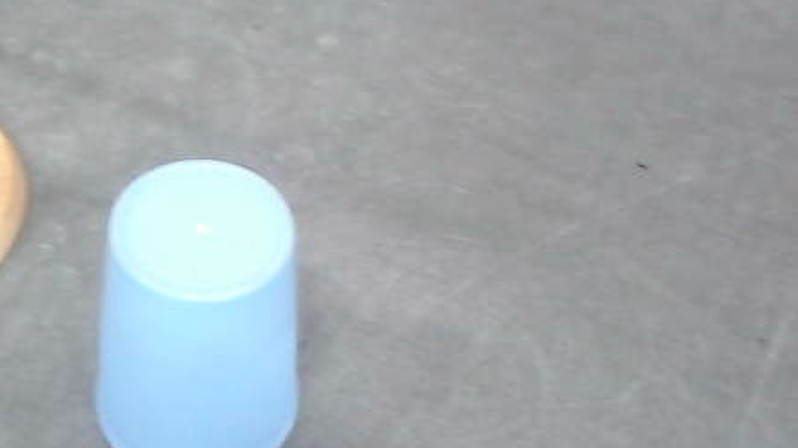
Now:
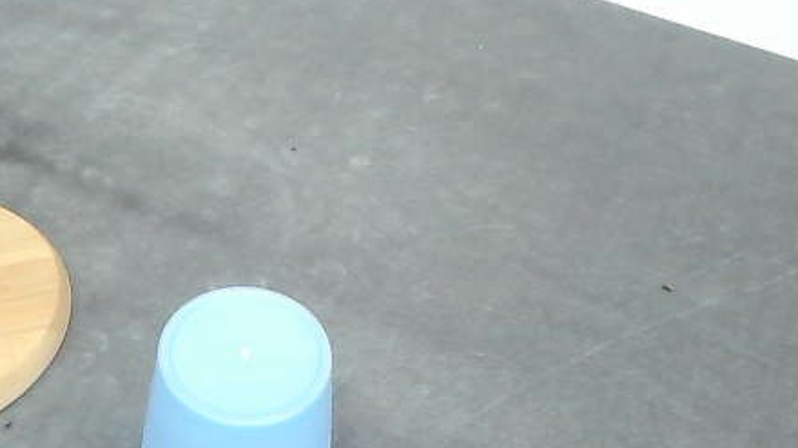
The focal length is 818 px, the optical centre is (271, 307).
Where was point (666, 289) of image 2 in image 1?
[641, 166]
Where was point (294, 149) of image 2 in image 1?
[258, 28]
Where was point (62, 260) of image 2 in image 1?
[14, 147]
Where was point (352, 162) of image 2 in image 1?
[320, 41]
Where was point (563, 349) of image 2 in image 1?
[535, 229]
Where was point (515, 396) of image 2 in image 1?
[487, 277]
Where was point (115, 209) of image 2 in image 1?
[69, 94]
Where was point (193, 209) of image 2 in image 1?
[151, 93]
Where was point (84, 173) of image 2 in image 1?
[35, 56]
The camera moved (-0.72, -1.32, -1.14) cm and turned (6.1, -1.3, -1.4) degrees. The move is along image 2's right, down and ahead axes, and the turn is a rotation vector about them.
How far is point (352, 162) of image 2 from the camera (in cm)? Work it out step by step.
In image 1: (320, 41)
Lens distortion: small
Without the rotation = (320, 41) rotated by (-6.1, 1.3, 1.4) degrees = (342, 136)
Parallax in y = 136 - 162 = -26 px
Pixels from centre = 136 - 307 = -171 px
Depth = (focal length · move down - pixels from centre · move ahead) / parallax = (818 · (-1.32) - (-171) · (-1.14)) / (-26) = (-1079.76 - 194.94) / (-26) = -1274.7 / (-26) = 49.0 cm
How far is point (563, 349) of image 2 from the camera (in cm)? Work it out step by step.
In image 1: (535, 229)
Lens distortion: small
Without the rotation = (535, 229) rotated by (-6.1, 1.3, 1.4) degrees = (555, 323)
Parallax in y = 323 - 349 = -26 px
Pixels from centre = 323 - 307 = 16 px
Depth = (focal length · move down - pixels from centre · move ahead) / parallax = (818 · (-1.32) - 16 · (-1.14)) / (-26) = (-1079.76 - (-18.24)) / (-26) = -1061.52 / (-26) = 40.8 cm
